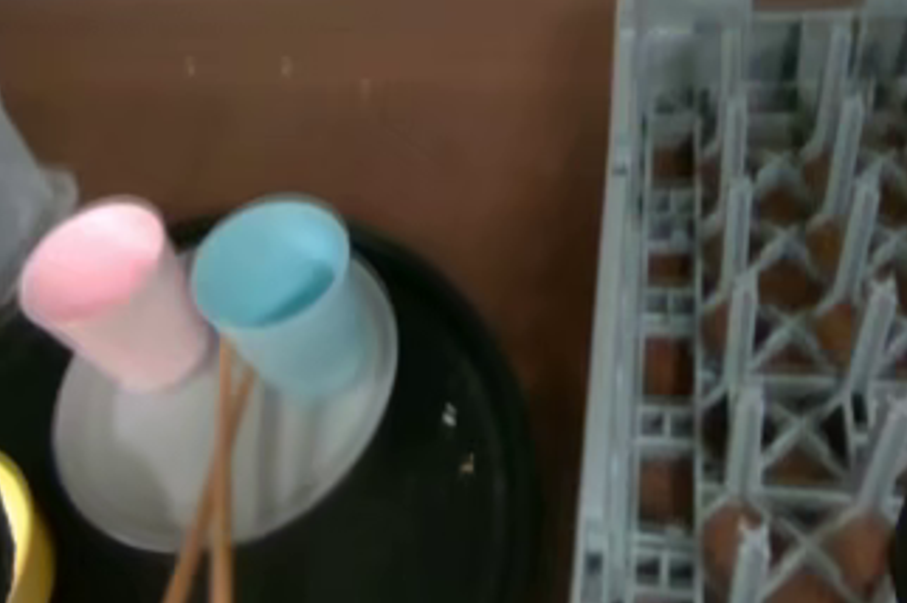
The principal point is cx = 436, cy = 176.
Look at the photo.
<question>Find the displacement vector from the gripper fingertips to the blue cup, in cm, with components along the camera axes, x right, y down, z forward.</question>
<answer>[-9.0, 0.8, 37.3]</answer>
